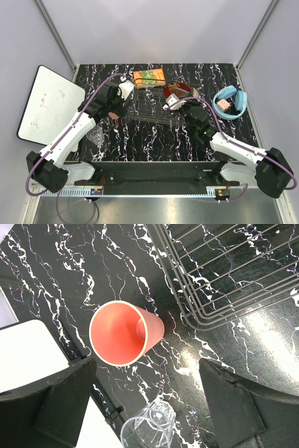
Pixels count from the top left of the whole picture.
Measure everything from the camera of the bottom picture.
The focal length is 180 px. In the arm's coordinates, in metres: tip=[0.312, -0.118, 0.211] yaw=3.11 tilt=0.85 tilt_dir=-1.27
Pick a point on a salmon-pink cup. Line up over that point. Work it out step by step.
Salmon-pink cup: pixel (123, 334)
Going straight down, the gripper lands at: (185, 341)
Gap right in the image: about -0.104 m
Gap up in the image: about 0.012 m
Image right, in the arm's axes = (cos(yaw), sin(yaw)) = (cos(3.11), sin(3.11)) = (-1.000, 0.032)
Image up, in the arm's axes = (-sin(yaw), cos(yaw)) = (-0.032, -1.000)
Move = gap right * image right + gap up * image up = -0.104 * (-1.000, 0.032) + 0.012 * (-0.032, -1.000) = (0.104, -0.015) m
Target = tip + move = (0.312, -0.118) + (0.104, -0.015) = (0.416, -0.133) m
Distance to move = sqrt(0.104^2 + (-0.015)^2) = 0.105 m
Lined up to begin with (within 0.02 m)? 0.105 >= 0.02, so no
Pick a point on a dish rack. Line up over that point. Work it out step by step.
Dish rack: pixel (224, 270)
Going straight down, the gripper lands at: (185, 341)
Gap right in the image: about 0.061 m
Gap up in the image: about 0.122 m
Image right, in the arm's axes = (cos(yaw), sin(yaw)) = (cos(3.11), sin(3.11)) = (-1.000, 0.032)
Image up, in the arm's axes = (-sin(yaw), cos(yaw)) = (-0.032, -1.000)
Move = gap right * image right + gap up * image up = 0.061 * (-1.000, 0.032) + 0.122 * (-0.032, -1.000) = (-0.065, -0.120) m
Target = tip + move = (0.312, -0.118) + (-0.065, -0.120) = (0.247, -0.238) m
Distance to move = sqrt((-0.065)^2 + (-0.120)^2) = 0.136 m
Lined up to begin with (within 0.02 m)? 0.136 >= 0.02, so no
